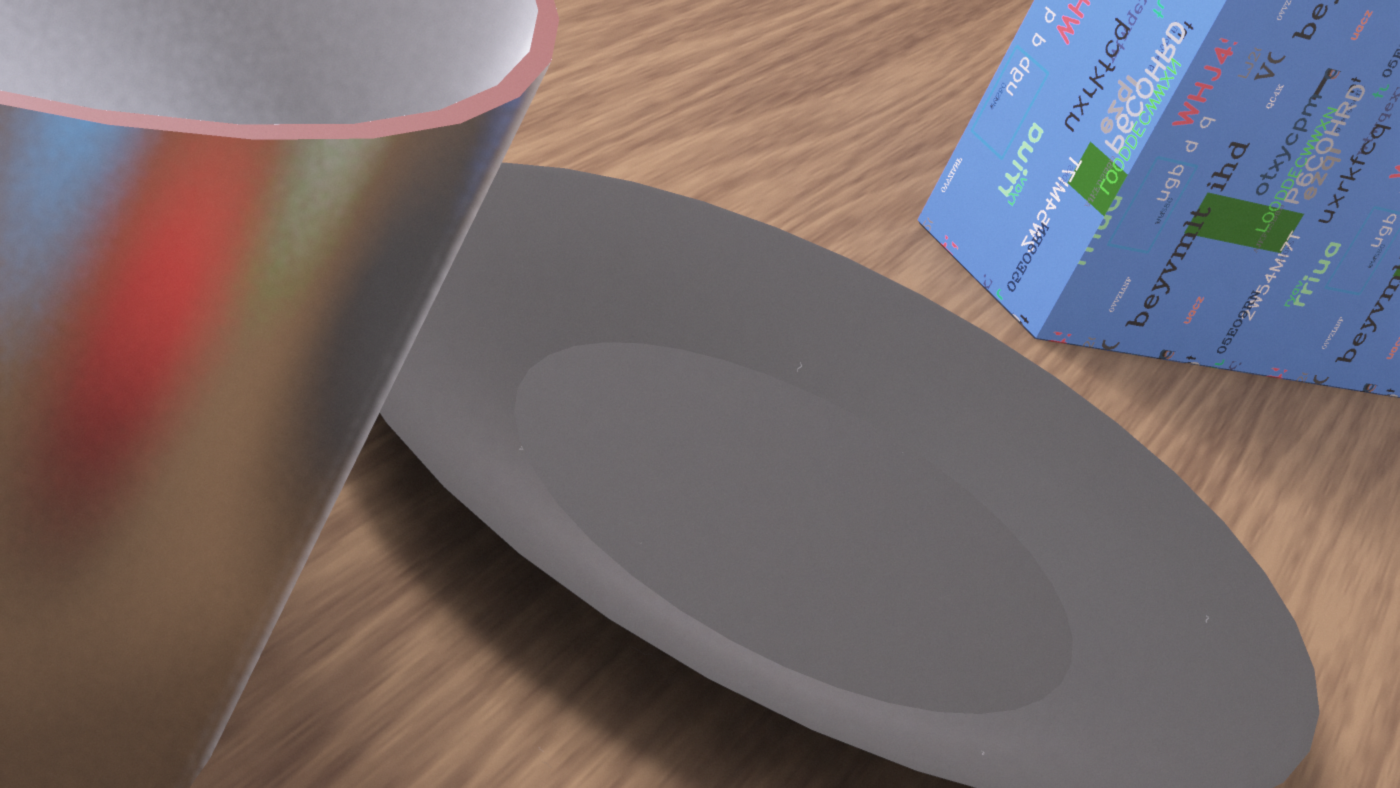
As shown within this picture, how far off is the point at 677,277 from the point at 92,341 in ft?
1.01

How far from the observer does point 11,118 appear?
257mm

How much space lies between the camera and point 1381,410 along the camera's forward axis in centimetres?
75.6

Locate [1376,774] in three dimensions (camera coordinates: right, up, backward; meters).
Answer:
(0.137, -0.077, -0.547)

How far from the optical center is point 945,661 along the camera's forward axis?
1.629ft

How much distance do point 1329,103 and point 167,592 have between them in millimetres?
439

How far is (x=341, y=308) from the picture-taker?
307 mm

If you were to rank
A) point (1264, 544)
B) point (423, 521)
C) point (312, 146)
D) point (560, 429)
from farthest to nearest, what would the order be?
point (1264, 544) → point (560, 429) → point (423, 521) → point (312, 146)

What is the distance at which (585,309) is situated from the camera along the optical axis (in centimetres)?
55.5

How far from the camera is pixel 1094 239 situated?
0.67m

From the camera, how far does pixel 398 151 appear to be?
0.969 feet

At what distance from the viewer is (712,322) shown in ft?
1.89

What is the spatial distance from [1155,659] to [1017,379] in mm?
96

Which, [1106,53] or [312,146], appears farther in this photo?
[1106,53]

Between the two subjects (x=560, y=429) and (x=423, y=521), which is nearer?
(x=423, y=521)

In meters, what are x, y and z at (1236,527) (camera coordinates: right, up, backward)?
(0.126, -0.031, -0.630)

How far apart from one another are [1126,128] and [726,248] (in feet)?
0.41
